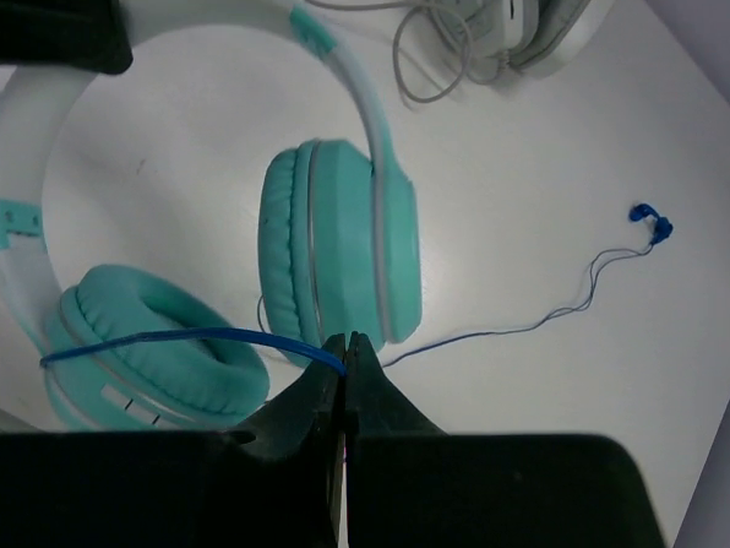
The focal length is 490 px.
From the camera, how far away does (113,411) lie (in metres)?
0.17

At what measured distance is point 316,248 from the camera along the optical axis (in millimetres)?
172

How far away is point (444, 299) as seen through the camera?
444 millimetres

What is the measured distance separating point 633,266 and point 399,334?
454 millimetres

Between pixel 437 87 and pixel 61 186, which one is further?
pixel 437 87

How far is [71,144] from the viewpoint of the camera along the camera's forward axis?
0.34m

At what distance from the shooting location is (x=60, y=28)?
181 millimetres

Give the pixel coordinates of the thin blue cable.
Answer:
(229,334)

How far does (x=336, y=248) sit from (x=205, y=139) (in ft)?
0.82

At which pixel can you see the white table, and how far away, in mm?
[548, 291], 490 mm

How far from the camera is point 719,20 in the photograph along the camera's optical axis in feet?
1.80

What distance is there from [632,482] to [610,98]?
1.981 feet

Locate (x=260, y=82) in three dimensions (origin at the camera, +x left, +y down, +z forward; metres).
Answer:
(0.085, -0.155, 0.393)

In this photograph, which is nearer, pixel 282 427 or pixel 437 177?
pixel 282 427

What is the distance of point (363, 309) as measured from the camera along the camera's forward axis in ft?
0.58

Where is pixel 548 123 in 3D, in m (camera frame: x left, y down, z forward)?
(-0.190, -0.156, 0.502)

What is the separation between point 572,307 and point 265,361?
0.32 metres

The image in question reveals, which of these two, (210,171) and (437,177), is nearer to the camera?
(210,171)

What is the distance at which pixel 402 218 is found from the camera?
0.594ft
